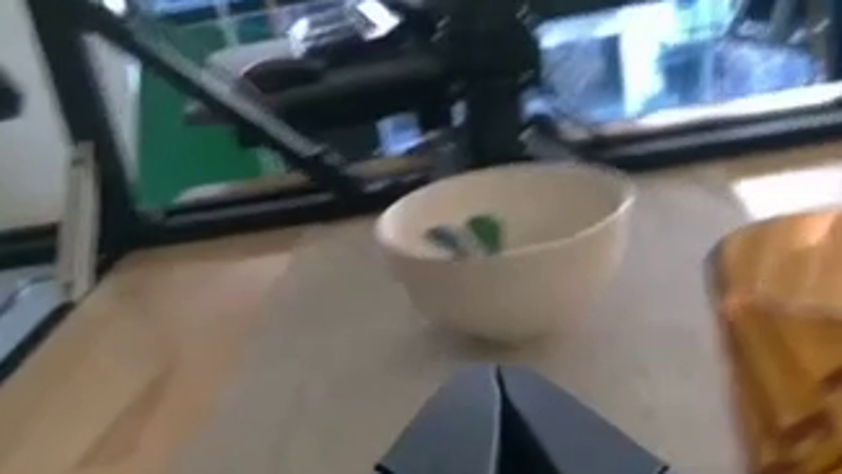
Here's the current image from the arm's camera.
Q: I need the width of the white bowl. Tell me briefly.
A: I'd put it at 129 mm.
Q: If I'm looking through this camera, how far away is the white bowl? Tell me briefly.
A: Roughly 447 mm from the viewpoint.
